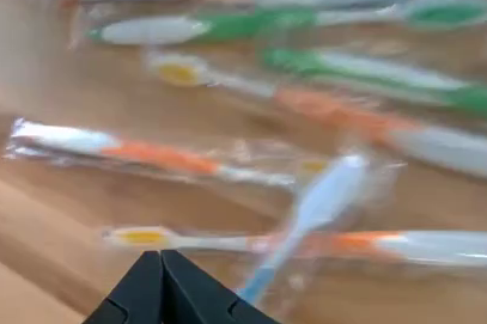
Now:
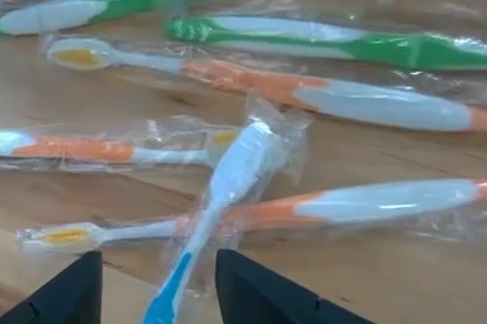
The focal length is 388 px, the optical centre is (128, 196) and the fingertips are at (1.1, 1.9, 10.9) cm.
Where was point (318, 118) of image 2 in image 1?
[408, 160]
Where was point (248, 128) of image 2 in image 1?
[344, 162]
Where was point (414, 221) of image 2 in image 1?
out of view
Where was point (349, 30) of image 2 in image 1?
[449, 80]
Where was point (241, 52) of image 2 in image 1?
[335, 87]
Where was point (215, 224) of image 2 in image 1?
[296, 246]
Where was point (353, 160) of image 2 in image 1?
[437, 205]
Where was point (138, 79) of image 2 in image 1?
[229, 100]
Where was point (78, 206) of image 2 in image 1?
[154, 210]
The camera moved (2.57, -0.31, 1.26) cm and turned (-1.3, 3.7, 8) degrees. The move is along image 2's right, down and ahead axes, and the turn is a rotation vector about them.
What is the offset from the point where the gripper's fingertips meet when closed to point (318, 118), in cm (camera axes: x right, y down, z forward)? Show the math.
In image 1: (408, 160)
Lens distortion: small
Corrected for the turn = (408, 160) rotated by (1.3, -3.7, -8) degrees = (365, 117)
Shift in x = 365 - 318 = 47 px
Pixels from centre = 365 - 128 = 237 px
Depth = (focal length * move right - pixels from centre * move ahead) / shift = (388 * 2.57 - 237 * 1.26) / 47 = (997.16 - 298.62) / 47 = 698.54 / 47 = 14.9 cm
Right of the camera = (x - centre x) * depth / focal length = (318 - 128) * 14.9 / 388 = 7.3 cm
Down from the camera = (y - centre y) * depth / focal length = (118 - 196) * 14.9 / 388 = -3.0 cm
From the fingertips = (right, down, depth) - fingertips = (7.3, -3.0, 14.9) - (1.1, 1.9, 10.9) = (6.2, -4.9, 4.0) cm
Between the fingers? no
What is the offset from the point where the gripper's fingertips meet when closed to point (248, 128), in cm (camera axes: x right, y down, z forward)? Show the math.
In image 1: (344, 162)
Lens distortion: small
Corrected for the turn = (344, 162) rotated by (1.3, -3.7, -8) degrees = (306, 127)
Shift in x = 306 - 248 = 58 px
Pixels from centre = 306 - 128 = 178 px
Depth = (focal length * move right - pixels from centre * move ahead) / shift = (388 * 2.57 - 178 * 1.26) / 58 = (997.16 - 224.28) / 58 = 772.88 / 58 = 13.3 cm
Right of the camera = (x - centre x) * depth / focal length = (248 - 128) * 13.3 / 388 = 4.1 cm
Down from the camera = (y - centre y) * depth / focal length = (128 - 196) * 13.3 / 388 = -2.3 cm
From the fingertips = (right, down, depth) - fingertips = (4.1, -2.3, 13.3) - (1.1, 1.9, 10.9) = (3.0, -4.2, 2.4) cm
Between the fingers? no
